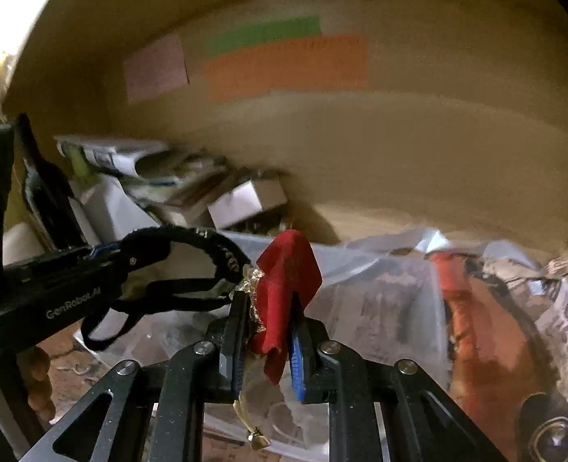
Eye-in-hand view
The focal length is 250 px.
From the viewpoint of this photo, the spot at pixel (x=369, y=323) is 22 cm away.
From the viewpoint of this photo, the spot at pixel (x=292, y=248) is 13 cm away.
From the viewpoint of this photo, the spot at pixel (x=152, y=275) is 15 cm away.
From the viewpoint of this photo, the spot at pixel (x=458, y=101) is 18 cm away.
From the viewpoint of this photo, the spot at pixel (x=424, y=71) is 18 cm away.
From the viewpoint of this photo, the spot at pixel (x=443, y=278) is 26 cm away.
